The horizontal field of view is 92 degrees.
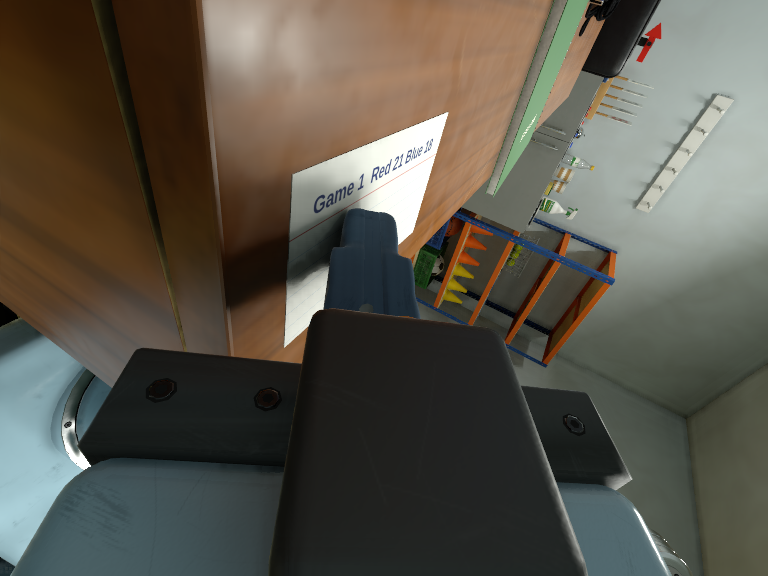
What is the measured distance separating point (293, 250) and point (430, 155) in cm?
11.6

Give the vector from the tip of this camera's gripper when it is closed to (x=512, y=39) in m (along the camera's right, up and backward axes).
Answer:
(0.093, 0.145, -0.090)

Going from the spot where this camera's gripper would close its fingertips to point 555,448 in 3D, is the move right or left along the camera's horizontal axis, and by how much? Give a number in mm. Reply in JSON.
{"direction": "right", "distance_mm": 40}

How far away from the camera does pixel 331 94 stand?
105 millimetres

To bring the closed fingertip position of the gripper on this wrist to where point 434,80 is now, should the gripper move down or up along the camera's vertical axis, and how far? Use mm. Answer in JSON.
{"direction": "up", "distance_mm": 71}

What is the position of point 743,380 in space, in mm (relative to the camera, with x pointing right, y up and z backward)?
(2797, -720, -2884)

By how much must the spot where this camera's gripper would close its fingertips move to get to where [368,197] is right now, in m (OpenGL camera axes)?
(0.001, 0.018, -0.001)

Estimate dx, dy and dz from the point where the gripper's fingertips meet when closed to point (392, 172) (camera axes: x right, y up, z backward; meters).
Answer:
(0.011, 0.032, -0.012)

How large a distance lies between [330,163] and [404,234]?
0.116m

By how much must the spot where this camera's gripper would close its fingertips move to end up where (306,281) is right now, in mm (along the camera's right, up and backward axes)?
(-22, -18, 13)

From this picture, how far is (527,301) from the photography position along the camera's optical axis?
11.263 feet

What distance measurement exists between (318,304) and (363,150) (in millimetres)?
68

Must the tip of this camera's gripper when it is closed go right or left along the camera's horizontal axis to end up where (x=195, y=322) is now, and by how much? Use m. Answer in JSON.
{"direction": "left", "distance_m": 0.054}

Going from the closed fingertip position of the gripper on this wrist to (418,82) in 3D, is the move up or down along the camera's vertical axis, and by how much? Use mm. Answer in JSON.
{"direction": "up", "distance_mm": 63}

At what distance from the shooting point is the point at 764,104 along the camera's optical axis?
2.072 meters

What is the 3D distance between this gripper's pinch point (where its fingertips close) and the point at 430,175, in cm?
9.0

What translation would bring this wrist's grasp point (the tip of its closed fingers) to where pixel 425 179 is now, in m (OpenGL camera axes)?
(0.032, 0.043, -0.061)

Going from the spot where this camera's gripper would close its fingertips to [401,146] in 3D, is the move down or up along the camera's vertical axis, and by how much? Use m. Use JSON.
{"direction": "up", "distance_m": 0.042}

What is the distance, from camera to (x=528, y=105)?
36.4 centimetres

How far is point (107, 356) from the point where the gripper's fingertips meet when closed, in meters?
0.155
